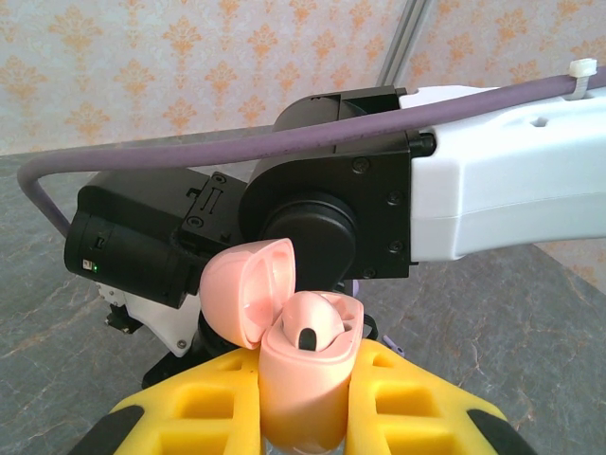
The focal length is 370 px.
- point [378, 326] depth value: 0.44 m
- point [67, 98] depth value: 0.52 m
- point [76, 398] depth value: 0.30 m
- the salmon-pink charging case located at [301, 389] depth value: 0.07 m
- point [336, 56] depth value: 0.76 m
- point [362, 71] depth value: 0.83 m
